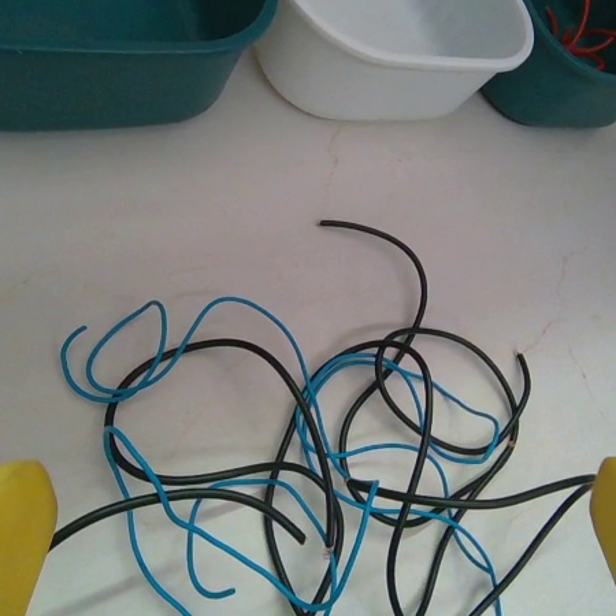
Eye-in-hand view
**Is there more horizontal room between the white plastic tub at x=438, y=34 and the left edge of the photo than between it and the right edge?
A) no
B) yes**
B

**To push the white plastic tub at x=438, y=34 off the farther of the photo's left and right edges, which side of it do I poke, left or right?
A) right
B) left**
A

